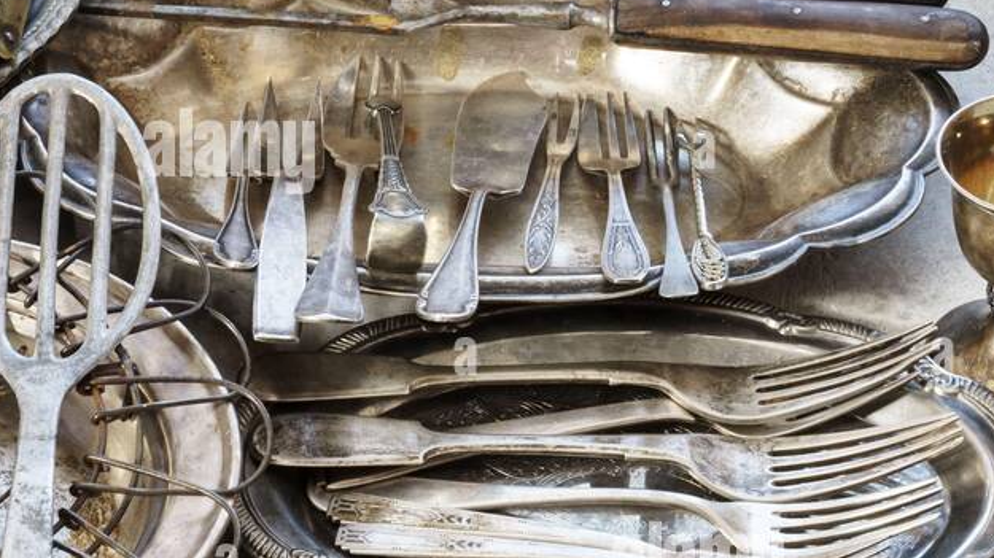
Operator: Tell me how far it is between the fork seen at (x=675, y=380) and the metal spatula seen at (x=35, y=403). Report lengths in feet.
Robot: around 0.7 ft
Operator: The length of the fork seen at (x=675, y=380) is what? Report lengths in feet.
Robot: around 0.7 ft
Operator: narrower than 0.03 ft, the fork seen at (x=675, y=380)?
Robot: no
